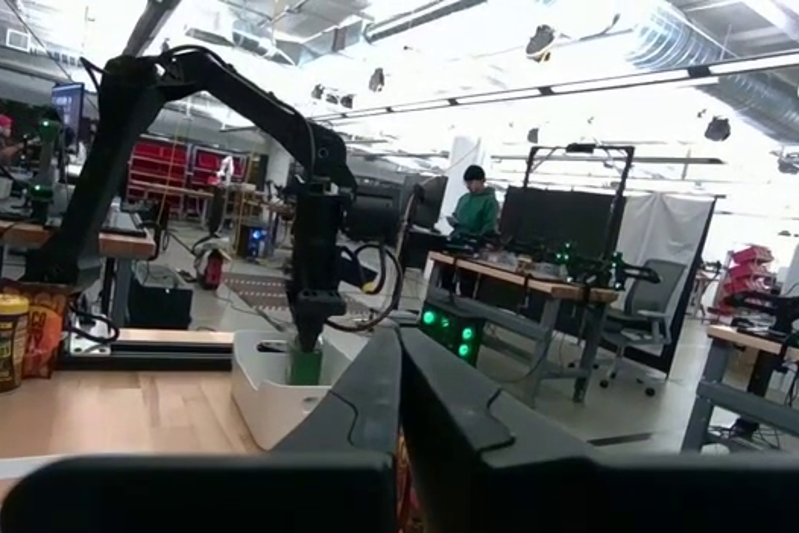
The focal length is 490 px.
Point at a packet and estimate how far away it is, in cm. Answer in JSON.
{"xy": [47, 296], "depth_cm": 60.8}
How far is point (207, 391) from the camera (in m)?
0.673
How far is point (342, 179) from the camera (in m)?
0.595
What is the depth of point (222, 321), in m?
3.799
